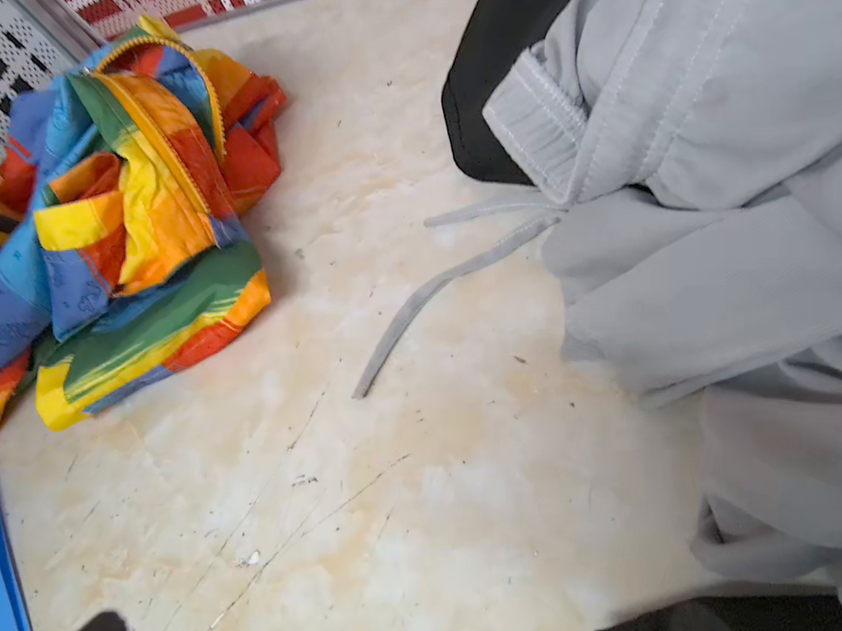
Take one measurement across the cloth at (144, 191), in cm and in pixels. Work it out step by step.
Real size ~ 25.4 cm
Edges: (55, 428), (198, 51)
Apparent size = sqrt((198 - 55)**2 + (428 - 51)**2) = 403 px
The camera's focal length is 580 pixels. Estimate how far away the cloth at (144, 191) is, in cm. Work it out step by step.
Distance from the camera = focal length * real size / apparent size = 580 * 25.4 / 403 = 36.6 cm
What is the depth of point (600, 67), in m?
0.25
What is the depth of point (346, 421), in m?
0.32
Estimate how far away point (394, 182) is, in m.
0.39
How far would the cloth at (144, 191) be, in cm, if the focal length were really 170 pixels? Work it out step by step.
Distance from the camera = focal length * real size / apparent size = 170 * 25.4 / 403 = 10.7 cm
